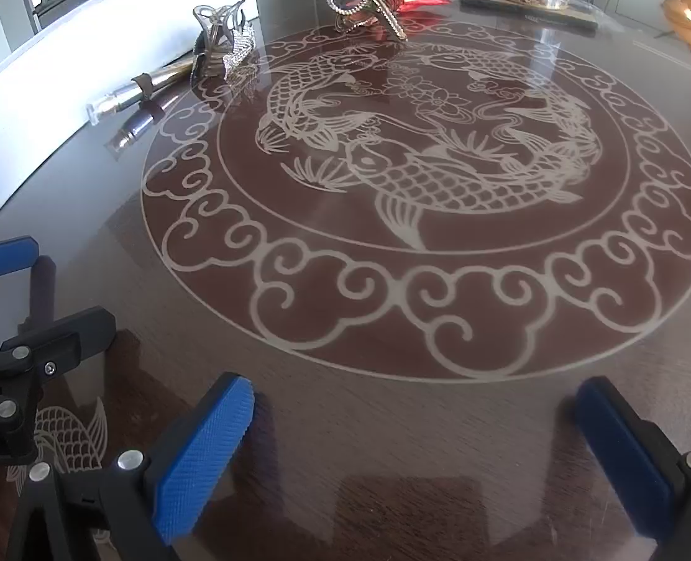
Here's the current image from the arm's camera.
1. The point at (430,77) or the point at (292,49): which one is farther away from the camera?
the point at (292,49)
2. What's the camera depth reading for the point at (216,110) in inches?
9.1 inches
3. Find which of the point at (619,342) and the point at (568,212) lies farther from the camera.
the point at (568,212)
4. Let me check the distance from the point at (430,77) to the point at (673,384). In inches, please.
8.8 inches
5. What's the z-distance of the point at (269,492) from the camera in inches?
4.0 inches
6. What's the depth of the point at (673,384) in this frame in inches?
3.7 inches
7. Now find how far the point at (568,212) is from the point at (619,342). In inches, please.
2.5 inches
